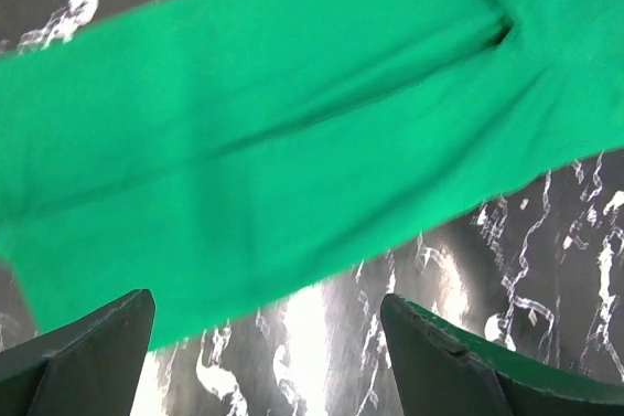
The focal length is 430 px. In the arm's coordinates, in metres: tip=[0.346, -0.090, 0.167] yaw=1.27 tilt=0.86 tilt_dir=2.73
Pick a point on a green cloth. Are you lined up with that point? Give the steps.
Green cloth: pixel (238, 139)
Spot straight below the gripper: (239, 273)
Gap right in the image ≈ -0.002 m
Gap up in the image ≈ 0.091 m
Image right, in the arm's axes = (cos(yaw), sin(yaw)) = (cos(1.27), sin(1.27)) = (0.296, 0.955)
Image up, in the arm's axes = (-sin(yaw), cos(yaw)) = (-0.955, 0.296)
Move = gap right × image right + gap up × image up = -0.002 × (0.296, 0.955) + 0.091 × (-0.955, 0.296) = (-0.087, 0.025) m
New position = tip + move = (0.346, -0.090) + (-0.087, 0.025) = (0.259, -0.065) m
Distance to move = √((-0.087)² + 0.025²) = 0.091 m
Lined up (within 0.02 m)? 0.091 ≥ 0.02, so no
